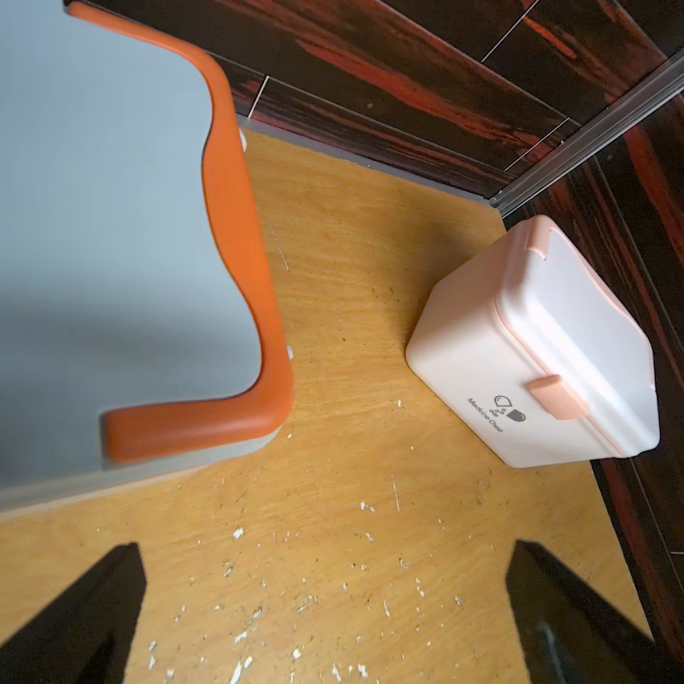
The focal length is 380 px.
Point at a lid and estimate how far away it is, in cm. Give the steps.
Pixel: (573, 326)
Edges: (507, 264), (655, 444)
Span in the image = √((655 − 507)² + (444 − 264)²) = 233 px
Actual span ≈ 21.2 cm
Depth = focal length × actual span / span in the image = 380 × 21.2 / 233 = 34.6 cm
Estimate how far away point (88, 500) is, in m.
0.247
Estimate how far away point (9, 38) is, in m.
0.154
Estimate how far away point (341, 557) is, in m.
0.325
